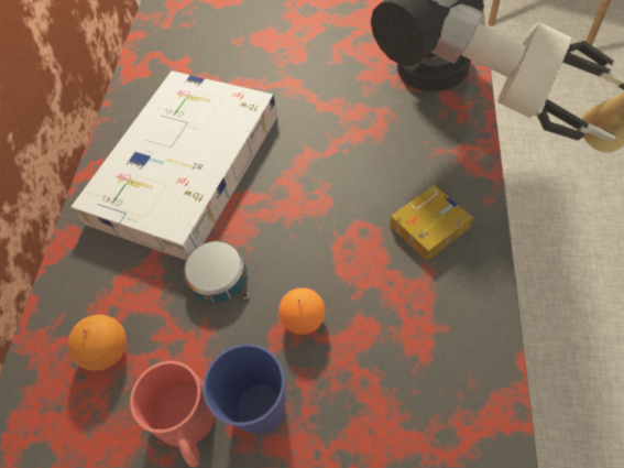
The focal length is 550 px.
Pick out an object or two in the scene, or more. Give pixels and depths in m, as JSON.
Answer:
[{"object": "box", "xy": [177, 164], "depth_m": 0.834}, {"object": "can", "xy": [215, 272], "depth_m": 0.745}]

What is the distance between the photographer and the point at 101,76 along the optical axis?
139.5 cm

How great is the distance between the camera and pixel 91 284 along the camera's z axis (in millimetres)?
794

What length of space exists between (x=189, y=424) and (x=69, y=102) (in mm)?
925

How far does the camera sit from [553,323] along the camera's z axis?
159.0 centimetres

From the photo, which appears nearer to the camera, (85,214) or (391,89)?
(85,214)

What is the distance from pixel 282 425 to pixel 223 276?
20.9 centimetres

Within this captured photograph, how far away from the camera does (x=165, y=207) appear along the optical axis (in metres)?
0.793

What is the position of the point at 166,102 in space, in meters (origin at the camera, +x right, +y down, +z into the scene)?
(-0.242, -0.218, 0.908)

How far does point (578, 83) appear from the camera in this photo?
2069 millimetres

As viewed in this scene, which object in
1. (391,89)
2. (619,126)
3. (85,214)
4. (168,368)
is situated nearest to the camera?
(168,368)

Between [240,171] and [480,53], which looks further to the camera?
[240,171]

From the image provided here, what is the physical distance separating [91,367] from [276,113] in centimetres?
49.7

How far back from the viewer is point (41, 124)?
3.764 ft

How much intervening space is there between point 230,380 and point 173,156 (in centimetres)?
37.2

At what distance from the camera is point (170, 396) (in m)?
0.690

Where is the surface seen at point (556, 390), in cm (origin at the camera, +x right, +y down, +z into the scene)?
(65.9, 42.2, 149.0)

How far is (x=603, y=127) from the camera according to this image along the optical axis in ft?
2.496
